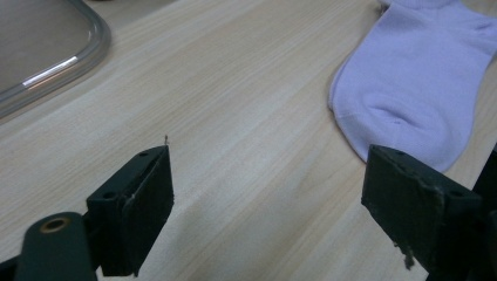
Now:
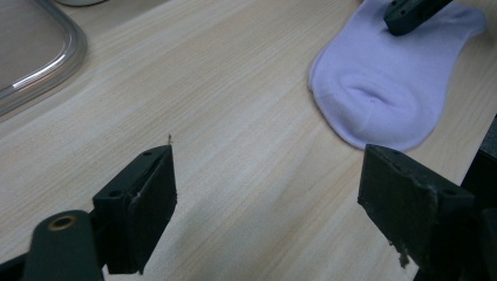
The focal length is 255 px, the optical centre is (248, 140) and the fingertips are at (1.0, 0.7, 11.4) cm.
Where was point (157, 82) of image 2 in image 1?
[179, 73]
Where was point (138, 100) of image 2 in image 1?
[161, 89]
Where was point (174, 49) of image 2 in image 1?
[194, 42]
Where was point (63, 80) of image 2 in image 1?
[89, 69]
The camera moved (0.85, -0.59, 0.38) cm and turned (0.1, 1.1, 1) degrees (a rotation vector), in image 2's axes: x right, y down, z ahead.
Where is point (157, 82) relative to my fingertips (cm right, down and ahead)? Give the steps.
Same point in image 1: (179, 73)
Lens distortion: small
Corrected for the turn = (179, 73) rotated by (-0.1, -1.1, -1) degrees = (173, 74)
Parallax in x = 173 - 157 = 16 px
Pixels from centre = 173 - 248 = -75 px
Depth = (focal length × move right - pixels from centre × move ahead) / parallax = (255 × 0.85 - (-75) × 0.38) / 16 = (216.75 - (-28.5)) / 16 = 245.25 / 16 = 15.3 cm
Right of the camera = (x - centre x) × depth / focal length = (157 - 248) × 15.3 / 255 = -5.5 cm
Down from the camera = (y - centre y) × depth / focal length = (82 - 140) × 15.3 / 255 = -3.5 cm
Offset = (right, down, depth) - fingertips = (-5.5, -3.5, 15.3) - (1.0, 0.7, 11.4) = (-6.5, -4.2, 3.9) cm
If I closed now, would that point be between the fingertips? no
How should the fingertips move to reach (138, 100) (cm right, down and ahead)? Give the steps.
Same point in image 1: (161, 89)
Lens distortion: small
Corrected for the turn = (161, 89) rotated by (-0.1, -1.1, -1) degrees = (155, 91)
Parallax in x = 155 - 138 = 17 px
Pixels from centre = 155 - 248 = -93 px
Depth = (focal length × move right - pixels from centre × move ahead) / parallax = (255 × 0.85 - (-93) × 0.38) / 17 = (216.75 - (-35.34)) / 17 = 252.09 / 17 = 14.8 cm
Right of the camera = (x - centre x) × depth / focal length = (138 - 248) × 14.8 / 255 = -6.4 cm
Down from the camera = (y - centre y) × depth / focal length = (100 - 140) × 14.8 / 255 = -2.3 cm
Offset = (right, down, depth) - fingertips = (-6.4, -2.3, 14.8) - (1.0, 0.7, 11.4) = (-7.4, -3.0, 3.4) cm
If I closed now, would that point be between the fingertips? no
